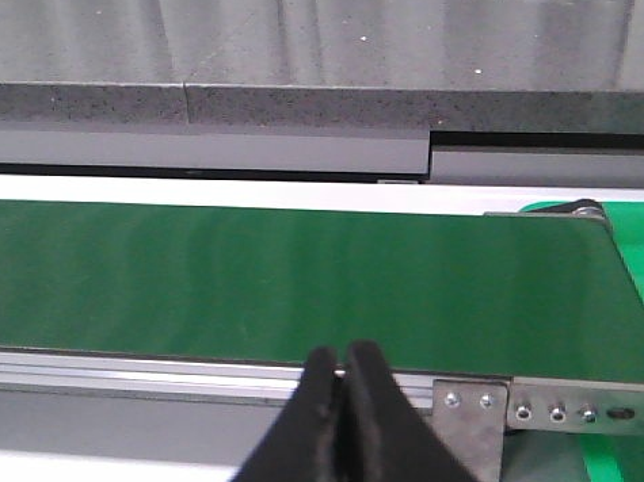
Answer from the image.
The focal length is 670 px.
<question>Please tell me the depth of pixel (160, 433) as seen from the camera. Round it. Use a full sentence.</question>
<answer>Measured from the camera, pixel (160, 433) is 38 centimeters away.</answer>
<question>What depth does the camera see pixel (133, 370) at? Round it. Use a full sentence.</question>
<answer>The z-distance from the camera to pixel (133, 370) is 34 centimeters.</answer>
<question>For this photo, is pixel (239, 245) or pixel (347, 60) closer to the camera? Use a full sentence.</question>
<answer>Of the two, pixel (239, 245) and pixel (347, 60), the one nearest the camera is pixel (239, 245).</answer>
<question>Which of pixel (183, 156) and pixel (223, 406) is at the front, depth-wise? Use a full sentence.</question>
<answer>Checking pixel (183, 156) against pixel (223, 406), the one with less depth is pixel (223, 406).</answer>
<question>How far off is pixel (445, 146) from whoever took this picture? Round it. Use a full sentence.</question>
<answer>The photo places pixel (445, 146) at a depth of 63 centimeters.</answer>
